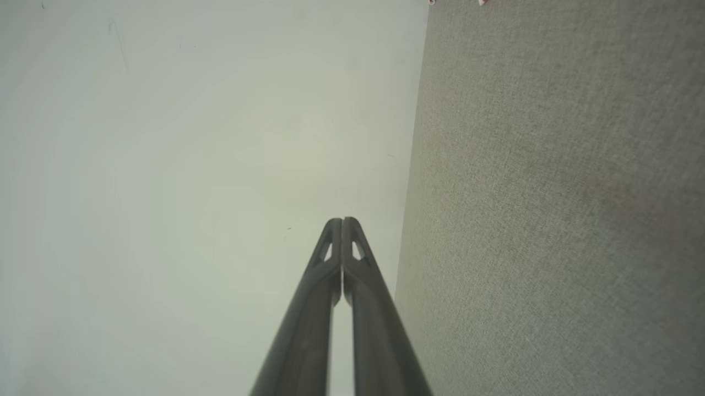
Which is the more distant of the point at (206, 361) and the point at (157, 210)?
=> The point at (206, 361) lies farther out.
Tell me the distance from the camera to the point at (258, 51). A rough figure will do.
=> Around 0.49 m.
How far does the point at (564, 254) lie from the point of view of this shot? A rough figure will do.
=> Close to 0.15 m.
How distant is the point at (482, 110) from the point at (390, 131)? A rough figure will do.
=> Best guess: 0.38 m.
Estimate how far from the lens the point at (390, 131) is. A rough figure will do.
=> The depth is 0.58 m.
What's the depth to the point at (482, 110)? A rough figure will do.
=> Around 0.21 m.
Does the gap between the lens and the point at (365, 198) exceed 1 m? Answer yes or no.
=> no
